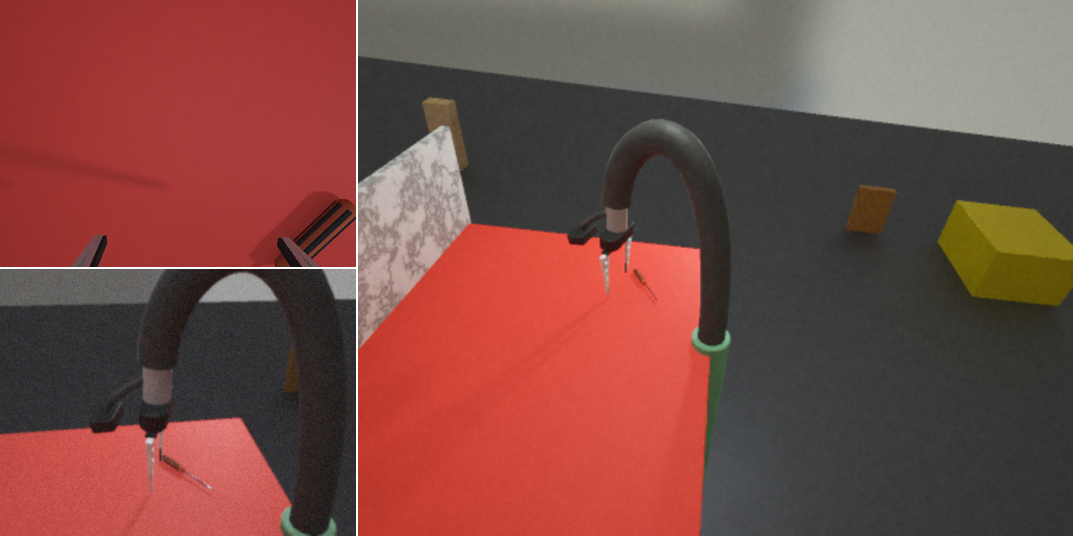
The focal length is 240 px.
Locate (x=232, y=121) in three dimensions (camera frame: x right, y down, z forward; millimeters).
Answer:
(34, -8, 153)

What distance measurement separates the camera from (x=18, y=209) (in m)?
0.160

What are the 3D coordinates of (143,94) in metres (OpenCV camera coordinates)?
(-0.021, -0.024, 0.148)

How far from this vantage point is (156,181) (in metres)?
0.159

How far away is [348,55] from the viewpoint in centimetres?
14.8

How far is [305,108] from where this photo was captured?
0.153m

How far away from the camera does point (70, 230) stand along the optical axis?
164 millimetres

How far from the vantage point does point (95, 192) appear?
0.159 m

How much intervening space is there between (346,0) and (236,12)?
63 mm

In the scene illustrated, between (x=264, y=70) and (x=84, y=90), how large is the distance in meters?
0.109

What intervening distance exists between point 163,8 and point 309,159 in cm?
13.0

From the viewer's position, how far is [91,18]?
138 mm

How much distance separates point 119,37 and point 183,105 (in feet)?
0.181

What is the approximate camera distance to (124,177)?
15.8cm

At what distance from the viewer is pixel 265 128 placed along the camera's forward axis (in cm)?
15.5

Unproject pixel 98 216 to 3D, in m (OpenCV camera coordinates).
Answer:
(-0.054, 0.056, 0.163)
